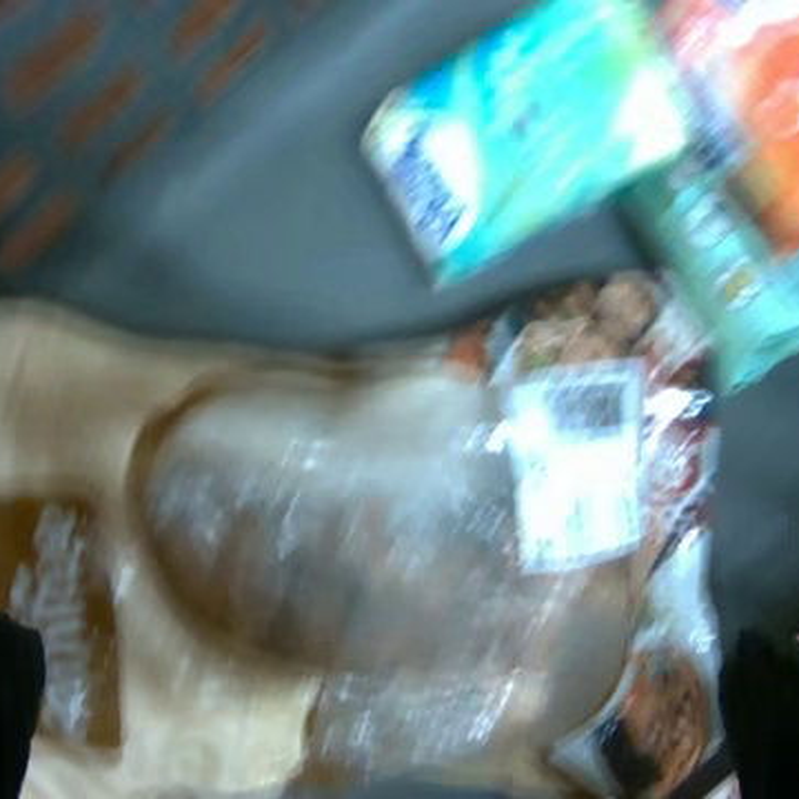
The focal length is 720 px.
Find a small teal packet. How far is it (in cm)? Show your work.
Position in the image: (520, 132)
Endpoints: (395, 203), (662, 50)
Apparent span = √((662 − 395)² + (203 − 50)²) = 308 px
Real span ≈ 7.8 cm
Depth = focal length × real span / apparent span = 720 × 7.8 / 308 = 18.2 cm
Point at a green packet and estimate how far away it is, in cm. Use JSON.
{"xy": [773, 302], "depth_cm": 19.0}
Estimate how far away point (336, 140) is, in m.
0.224
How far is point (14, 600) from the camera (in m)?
0.179
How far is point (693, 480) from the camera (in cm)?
19.7
